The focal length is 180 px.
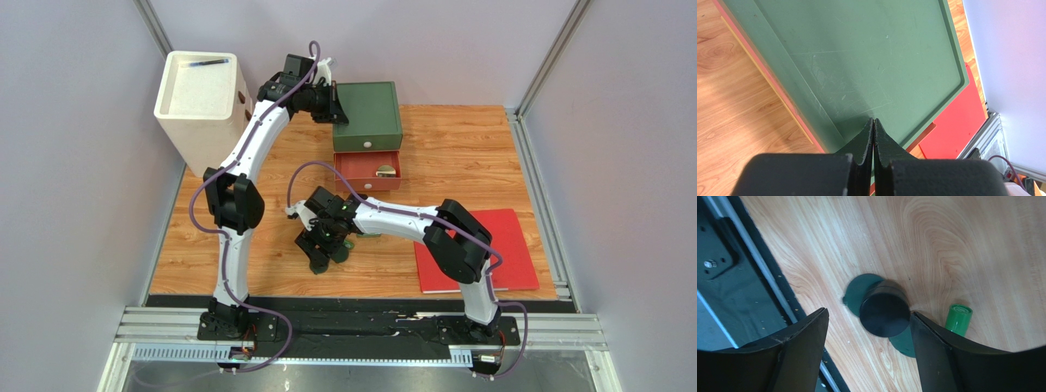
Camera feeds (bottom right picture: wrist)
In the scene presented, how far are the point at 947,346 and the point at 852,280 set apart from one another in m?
0.129

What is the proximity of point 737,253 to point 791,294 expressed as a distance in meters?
0.083

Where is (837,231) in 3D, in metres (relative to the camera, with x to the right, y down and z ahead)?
(-0.031, -0.061, 0.173)

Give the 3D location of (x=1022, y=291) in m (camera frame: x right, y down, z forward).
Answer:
(0.128, -0.001, 0.145)

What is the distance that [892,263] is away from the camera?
0.552 ft

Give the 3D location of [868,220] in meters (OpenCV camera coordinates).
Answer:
(0.000, -0.067, 0.161)

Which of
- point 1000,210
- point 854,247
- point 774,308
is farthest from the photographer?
point 774,308

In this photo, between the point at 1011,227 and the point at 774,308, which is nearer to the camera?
the point at 1011,227

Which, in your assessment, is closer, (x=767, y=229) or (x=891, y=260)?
(x=891, y=260)

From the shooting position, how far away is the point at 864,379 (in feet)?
0.771

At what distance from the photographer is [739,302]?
24.5 centimetres

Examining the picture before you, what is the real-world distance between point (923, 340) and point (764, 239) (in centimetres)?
20.2

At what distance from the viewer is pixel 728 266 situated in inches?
8.72

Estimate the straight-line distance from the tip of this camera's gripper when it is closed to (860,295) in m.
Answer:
0.043

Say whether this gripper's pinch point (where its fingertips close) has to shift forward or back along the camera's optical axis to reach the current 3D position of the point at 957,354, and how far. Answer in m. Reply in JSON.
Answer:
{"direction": "back", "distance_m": 0.084}

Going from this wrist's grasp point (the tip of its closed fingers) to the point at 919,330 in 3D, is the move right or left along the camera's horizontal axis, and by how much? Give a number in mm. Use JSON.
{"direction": "right", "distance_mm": 34}

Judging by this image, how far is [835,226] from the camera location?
0.171m

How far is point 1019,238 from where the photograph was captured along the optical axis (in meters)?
0.133

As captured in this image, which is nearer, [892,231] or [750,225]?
[892,231]

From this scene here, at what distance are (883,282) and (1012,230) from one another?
109mm

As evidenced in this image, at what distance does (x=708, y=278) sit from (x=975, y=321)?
33.3cm

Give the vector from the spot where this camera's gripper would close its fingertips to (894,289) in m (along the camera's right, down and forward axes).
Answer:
(0.023, -0.020, 0.004)

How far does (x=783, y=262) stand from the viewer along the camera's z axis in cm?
20.4

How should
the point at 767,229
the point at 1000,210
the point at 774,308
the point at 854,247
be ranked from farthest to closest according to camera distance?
the point at 774,308 > the point at 767,229 > the point at 854,247 > the point at 1000,210

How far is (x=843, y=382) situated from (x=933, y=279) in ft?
0.640

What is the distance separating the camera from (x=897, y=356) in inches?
8.09

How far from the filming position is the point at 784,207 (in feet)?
0.589
